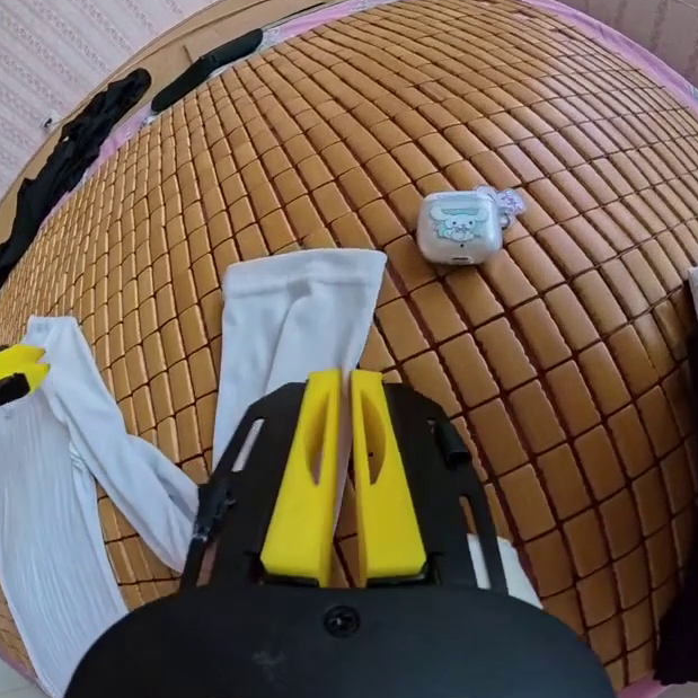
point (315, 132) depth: 24.9 cm
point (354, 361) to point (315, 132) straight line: 21.8 cm
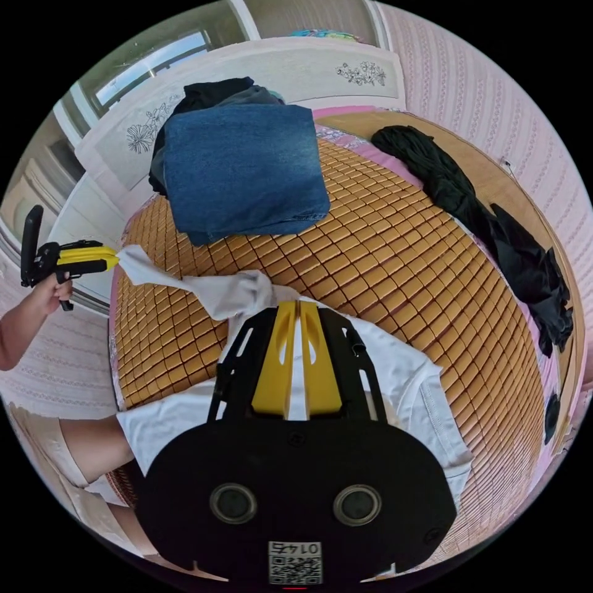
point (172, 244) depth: 37.5 cm
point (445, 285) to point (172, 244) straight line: 61.4 cm
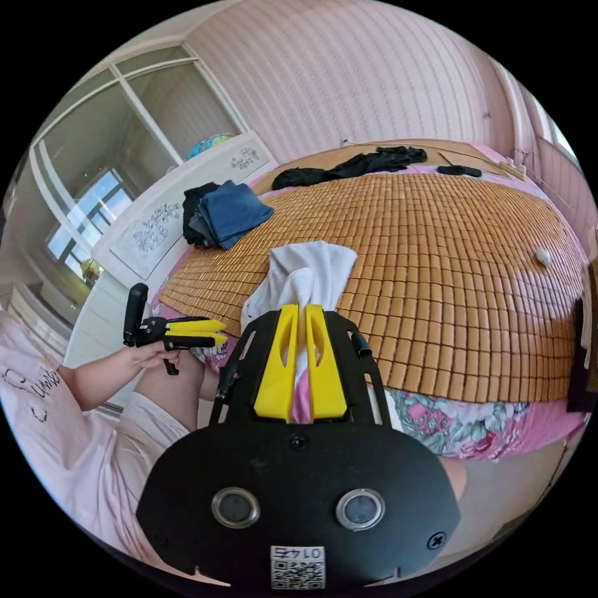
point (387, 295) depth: 33.3 cm
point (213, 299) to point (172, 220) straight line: 99.4 cm
